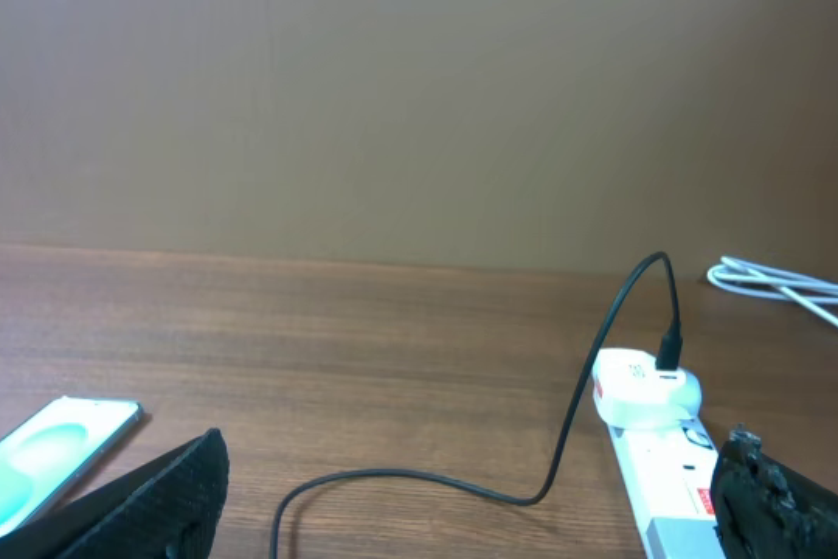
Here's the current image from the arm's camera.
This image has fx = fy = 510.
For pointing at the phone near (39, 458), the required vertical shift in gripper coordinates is down.
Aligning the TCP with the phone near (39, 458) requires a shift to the left.
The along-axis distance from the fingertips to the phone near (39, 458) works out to 6.5 inches.
